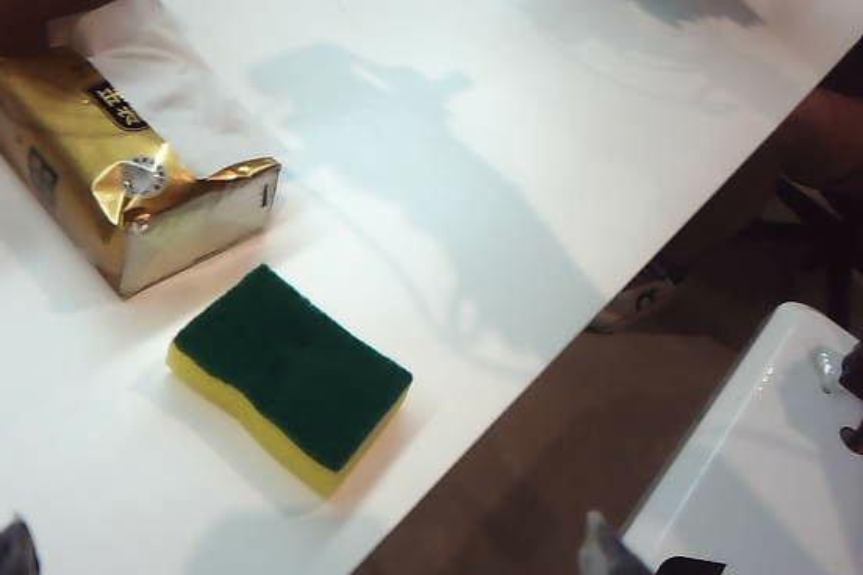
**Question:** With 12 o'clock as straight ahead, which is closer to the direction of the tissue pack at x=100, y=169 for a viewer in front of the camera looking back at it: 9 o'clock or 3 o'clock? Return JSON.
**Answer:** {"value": "3 o'clock"}

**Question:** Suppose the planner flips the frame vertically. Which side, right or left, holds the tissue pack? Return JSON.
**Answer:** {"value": "left"}

